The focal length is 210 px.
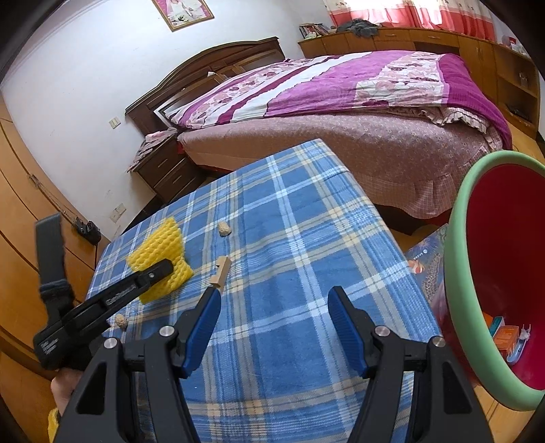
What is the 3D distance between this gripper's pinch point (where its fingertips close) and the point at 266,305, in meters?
0.047

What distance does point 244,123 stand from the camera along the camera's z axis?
891 mm

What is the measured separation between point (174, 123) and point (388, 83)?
1673mm

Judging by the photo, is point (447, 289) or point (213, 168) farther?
point (213, 168)

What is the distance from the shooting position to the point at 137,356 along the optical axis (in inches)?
2.40

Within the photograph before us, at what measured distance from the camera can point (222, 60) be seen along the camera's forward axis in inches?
63.05

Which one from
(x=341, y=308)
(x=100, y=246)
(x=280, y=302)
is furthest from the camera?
(x=100, y=246)

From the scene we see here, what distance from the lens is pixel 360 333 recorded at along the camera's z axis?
0.249ft

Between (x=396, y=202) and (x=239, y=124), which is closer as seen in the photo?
(x=396, y=202)

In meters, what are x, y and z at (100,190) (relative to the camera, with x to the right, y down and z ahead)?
(-1.541, -0.415, 1.354)

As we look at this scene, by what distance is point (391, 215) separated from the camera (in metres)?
0.657

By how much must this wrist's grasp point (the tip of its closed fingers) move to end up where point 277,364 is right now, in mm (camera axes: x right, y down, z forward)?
(2, 58, 5)

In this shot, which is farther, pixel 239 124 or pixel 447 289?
pixel 239 124

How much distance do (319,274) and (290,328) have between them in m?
0.051

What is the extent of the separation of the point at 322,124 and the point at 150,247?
0.610 metres

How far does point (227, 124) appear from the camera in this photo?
0.999 metres

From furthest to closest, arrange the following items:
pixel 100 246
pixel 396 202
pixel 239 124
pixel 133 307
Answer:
1. pixel 100 246
2. pixel 239 124
3. pixel 396 202
4. pixel 133 307

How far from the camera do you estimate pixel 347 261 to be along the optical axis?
16.6 centimetres

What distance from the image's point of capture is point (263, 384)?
127 millimetres

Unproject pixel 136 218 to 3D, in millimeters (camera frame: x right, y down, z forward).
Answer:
(-1314, -179, 1693)

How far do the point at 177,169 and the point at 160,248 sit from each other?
155.8 centimetres

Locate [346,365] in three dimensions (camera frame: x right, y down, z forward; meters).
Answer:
(0.049, 0.087, 0.116)

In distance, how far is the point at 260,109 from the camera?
837 mm

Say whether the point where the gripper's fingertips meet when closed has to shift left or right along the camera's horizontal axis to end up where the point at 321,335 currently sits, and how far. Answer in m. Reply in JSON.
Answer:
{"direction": "right", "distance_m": 0.034}

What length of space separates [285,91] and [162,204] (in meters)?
1.573

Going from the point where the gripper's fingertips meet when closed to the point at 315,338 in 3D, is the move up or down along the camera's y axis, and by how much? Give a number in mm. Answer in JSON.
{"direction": "down", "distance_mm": 37}
